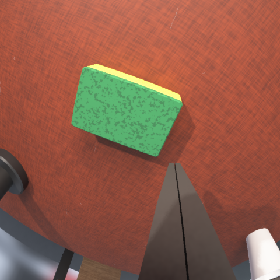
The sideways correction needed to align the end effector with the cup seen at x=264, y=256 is 178 millimeters right.
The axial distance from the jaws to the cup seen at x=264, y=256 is 6 millimeters.
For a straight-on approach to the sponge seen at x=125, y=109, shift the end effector 40 millimeters left and 25 millimeters up.
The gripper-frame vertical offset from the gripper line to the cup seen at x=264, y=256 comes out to 215 millimeters down.
